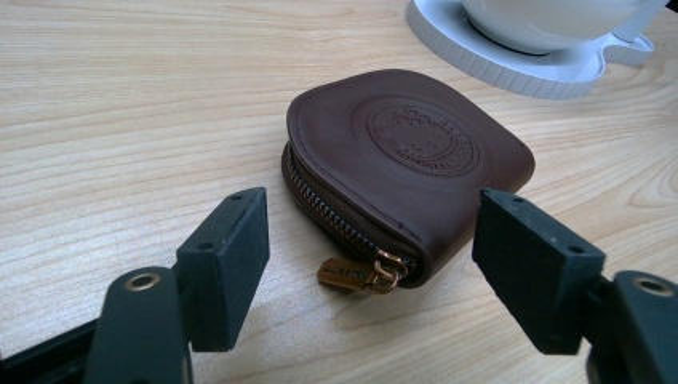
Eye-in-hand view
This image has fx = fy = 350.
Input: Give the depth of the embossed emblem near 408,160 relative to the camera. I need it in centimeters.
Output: 13.2 centimeters
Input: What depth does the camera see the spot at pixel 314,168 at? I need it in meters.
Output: 0.118 meters
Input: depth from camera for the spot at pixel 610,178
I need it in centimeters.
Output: 20.5 centimeters
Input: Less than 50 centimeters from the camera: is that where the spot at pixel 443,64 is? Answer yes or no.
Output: yes
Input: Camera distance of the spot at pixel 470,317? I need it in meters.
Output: 0.129 meters
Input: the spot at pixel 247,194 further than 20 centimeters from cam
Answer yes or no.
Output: no
